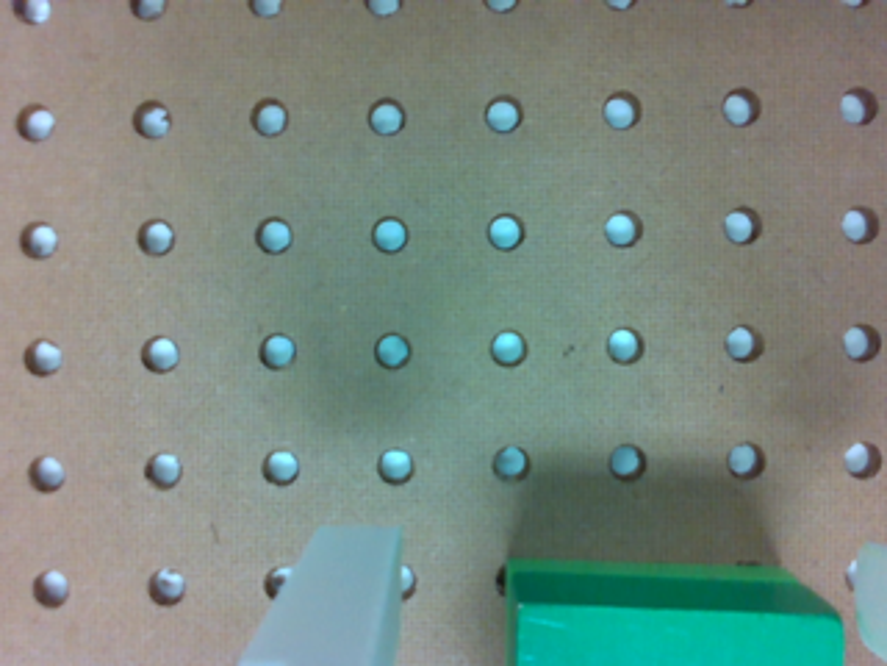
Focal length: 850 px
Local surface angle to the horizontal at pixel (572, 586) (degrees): 89
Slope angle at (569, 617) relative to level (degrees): 6
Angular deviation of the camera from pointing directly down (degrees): 1
